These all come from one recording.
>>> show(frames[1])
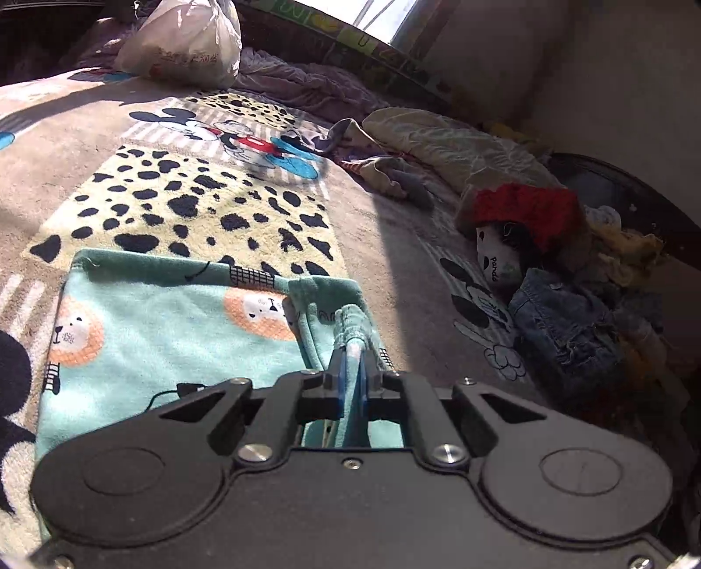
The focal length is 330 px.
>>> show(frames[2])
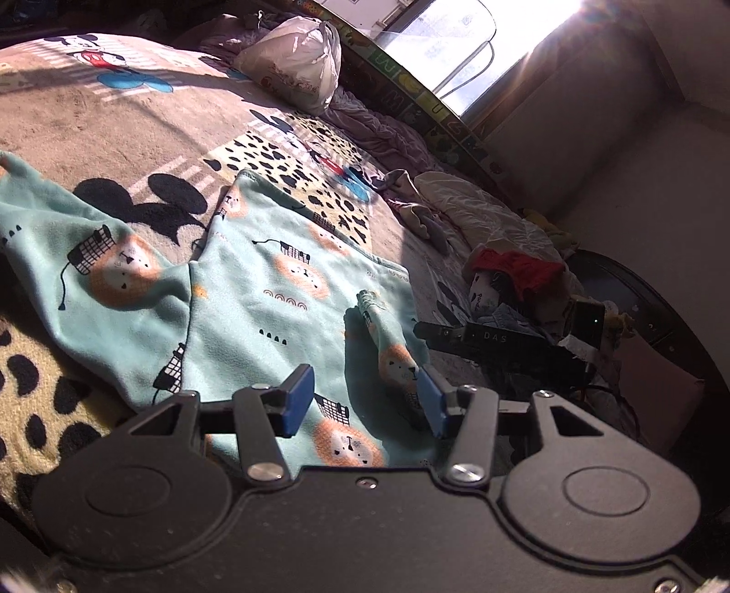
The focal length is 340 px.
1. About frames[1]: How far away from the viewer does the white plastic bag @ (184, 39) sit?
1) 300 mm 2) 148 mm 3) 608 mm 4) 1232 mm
3)
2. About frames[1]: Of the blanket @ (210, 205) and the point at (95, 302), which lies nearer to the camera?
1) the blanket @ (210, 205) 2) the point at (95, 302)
2)
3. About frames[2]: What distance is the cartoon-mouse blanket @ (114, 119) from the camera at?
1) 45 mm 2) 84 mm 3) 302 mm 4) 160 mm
3)
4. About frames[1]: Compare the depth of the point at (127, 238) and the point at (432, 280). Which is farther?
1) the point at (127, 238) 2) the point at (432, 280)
2)
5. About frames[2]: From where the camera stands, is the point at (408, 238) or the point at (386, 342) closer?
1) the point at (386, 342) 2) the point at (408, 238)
1)
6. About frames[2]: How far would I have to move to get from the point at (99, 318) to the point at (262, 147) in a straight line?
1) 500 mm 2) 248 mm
1)
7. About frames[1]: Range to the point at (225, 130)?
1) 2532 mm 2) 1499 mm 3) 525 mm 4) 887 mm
3)
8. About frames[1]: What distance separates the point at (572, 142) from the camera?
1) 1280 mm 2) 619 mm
1)
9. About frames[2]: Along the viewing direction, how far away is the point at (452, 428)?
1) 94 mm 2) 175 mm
1)
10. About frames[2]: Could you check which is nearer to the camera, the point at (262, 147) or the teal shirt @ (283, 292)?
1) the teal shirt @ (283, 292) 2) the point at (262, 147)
1)
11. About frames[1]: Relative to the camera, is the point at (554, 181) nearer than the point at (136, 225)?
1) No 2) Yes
1)
